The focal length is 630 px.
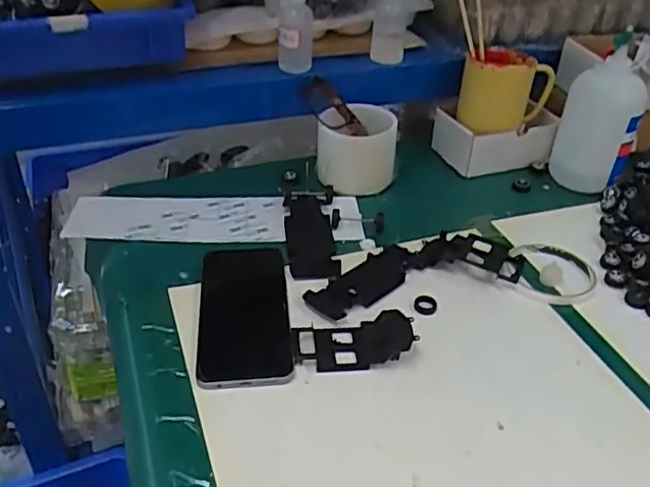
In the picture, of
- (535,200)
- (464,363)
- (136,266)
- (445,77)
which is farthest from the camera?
(445,77)

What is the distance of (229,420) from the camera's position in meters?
0.46

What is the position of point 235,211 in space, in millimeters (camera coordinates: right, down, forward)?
(-95, -34, 670)

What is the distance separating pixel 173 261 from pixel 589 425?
0.38 metres

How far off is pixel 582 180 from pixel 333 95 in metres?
0.30

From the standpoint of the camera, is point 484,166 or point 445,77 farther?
point 445,77

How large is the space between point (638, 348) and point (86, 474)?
77.2cm

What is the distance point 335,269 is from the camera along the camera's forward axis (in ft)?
1.91

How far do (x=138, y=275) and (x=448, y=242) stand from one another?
0.30 metres

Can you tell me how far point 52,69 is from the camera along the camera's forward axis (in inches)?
24.83

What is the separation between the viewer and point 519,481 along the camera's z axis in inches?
16.48

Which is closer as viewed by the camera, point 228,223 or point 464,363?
point 464,363

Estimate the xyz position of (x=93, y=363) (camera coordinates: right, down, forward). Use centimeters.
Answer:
(-31.9, 16.5, 86.4)

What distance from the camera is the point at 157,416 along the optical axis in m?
0.45

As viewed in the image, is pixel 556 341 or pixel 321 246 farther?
pixel 321 246

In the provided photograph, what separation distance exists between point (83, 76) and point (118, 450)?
57.1 cm

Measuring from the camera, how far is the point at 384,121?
2.220ft

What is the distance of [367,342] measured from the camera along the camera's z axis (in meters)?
0.51

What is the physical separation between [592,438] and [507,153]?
14.86 inches

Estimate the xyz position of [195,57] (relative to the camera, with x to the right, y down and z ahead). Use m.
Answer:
(-0.165, -0.236, 0.797)

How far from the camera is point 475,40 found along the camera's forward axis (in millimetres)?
721

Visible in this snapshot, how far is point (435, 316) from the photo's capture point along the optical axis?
1.758ft

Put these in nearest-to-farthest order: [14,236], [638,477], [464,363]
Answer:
[638,477]
[464,363]
[14,236]
